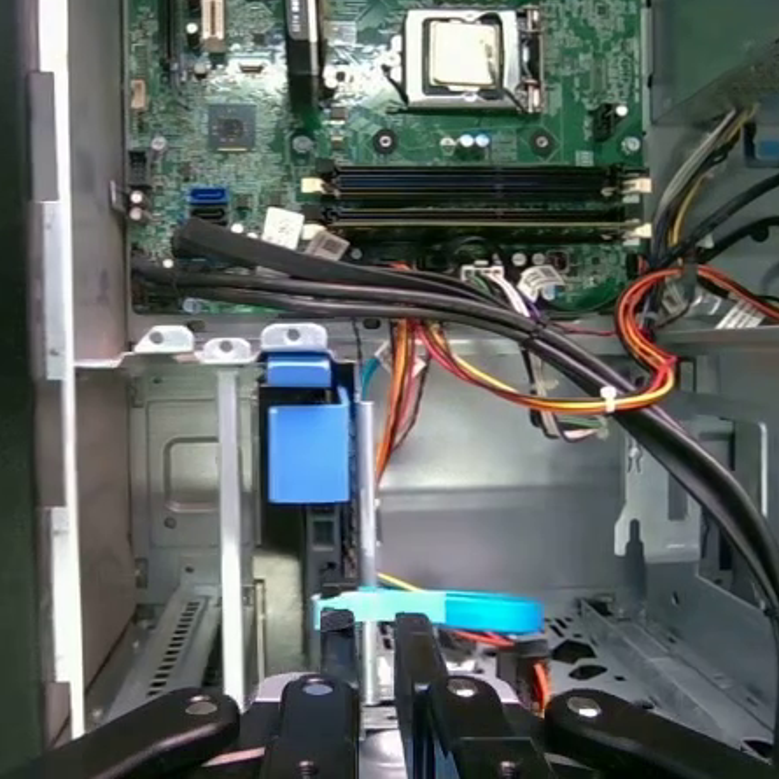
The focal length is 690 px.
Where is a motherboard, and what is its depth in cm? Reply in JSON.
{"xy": [422, 104], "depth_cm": 32.4}
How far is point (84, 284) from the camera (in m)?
0.268
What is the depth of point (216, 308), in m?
0.324
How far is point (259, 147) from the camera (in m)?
0.325
